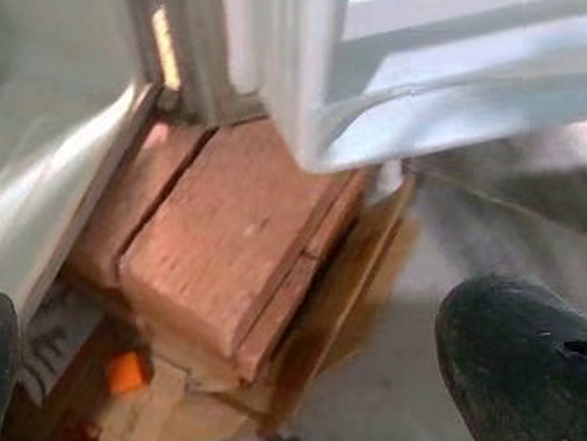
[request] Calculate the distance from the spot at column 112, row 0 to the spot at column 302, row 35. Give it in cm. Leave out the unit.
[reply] 16.0
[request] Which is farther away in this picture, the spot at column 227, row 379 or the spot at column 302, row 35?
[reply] spot at column 227, row 379
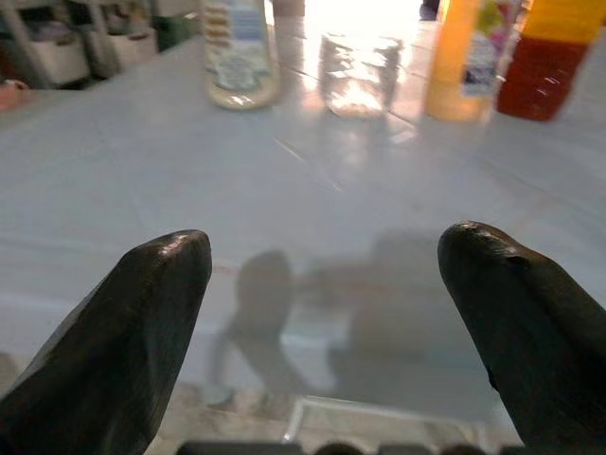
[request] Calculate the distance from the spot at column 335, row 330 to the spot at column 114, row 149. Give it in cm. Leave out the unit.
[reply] 20.2
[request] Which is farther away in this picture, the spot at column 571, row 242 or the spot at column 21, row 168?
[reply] spot at column 21, row 168
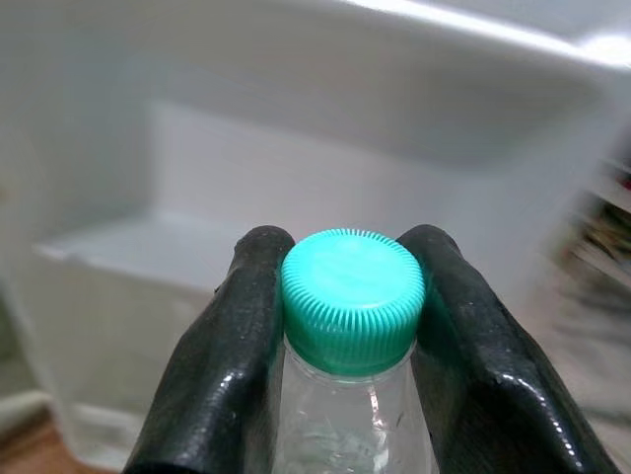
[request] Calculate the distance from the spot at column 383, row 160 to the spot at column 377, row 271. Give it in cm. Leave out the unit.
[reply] 21.8
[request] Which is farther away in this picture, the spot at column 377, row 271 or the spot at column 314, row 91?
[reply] spot at column 314, row 91
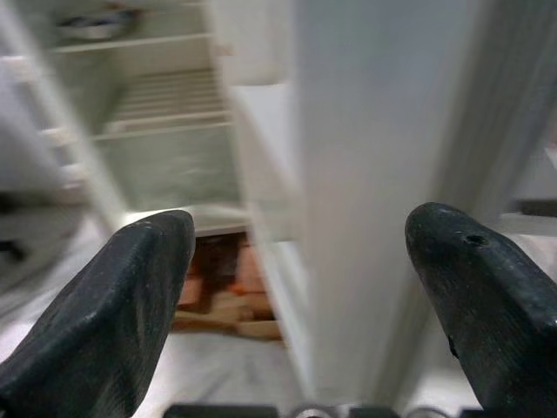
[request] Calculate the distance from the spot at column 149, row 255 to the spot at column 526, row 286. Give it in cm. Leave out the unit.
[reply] 7.0
